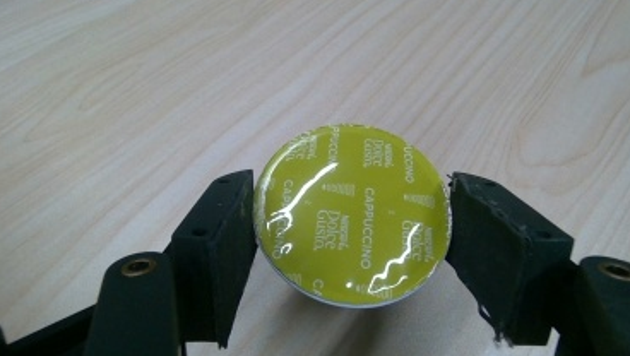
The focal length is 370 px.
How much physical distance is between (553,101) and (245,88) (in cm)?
14.9

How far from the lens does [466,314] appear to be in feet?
0.414

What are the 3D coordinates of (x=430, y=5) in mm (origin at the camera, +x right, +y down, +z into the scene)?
(67, -100, 215)

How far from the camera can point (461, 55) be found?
0.194 metres

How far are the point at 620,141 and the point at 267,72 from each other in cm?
16.8

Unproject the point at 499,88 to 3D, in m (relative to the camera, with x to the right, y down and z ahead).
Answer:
(0.091, -0.044, 0.182)

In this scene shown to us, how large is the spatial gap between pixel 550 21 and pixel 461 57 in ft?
0.216

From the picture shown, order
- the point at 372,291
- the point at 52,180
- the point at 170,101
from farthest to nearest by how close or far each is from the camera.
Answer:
the point at 170,101, the point at 52,180, the point at 372,291

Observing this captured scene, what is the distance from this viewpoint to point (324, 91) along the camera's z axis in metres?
0.180

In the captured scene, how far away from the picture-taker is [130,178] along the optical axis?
155 millimetres

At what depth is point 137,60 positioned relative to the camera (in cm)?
19.1

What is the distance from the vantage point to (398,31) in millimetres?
203

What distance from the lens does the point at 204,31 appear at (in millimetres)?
203

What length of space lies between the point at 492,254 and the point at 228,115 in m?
0.130

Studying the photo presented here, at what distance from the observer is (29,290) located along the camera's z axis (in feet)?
0.430

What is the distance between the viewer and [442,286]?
13.1 cm

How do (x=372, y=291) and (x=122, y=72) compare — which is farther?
(x=122, y=72)

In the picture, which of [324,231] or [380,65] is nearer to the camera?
[324,231]

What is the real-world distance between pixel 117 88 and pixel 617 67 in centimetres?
25.5

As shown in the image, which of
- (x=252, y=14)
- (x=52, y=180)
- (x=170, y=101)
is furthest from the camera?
(x=252, y=14)

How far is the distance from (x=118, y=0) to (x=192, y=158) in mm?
128

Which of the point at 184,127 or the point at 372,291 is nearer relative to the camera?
the point at 372,291

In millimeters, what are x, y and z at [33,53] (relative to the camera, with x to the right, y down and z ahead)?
(-147, -65, 195)
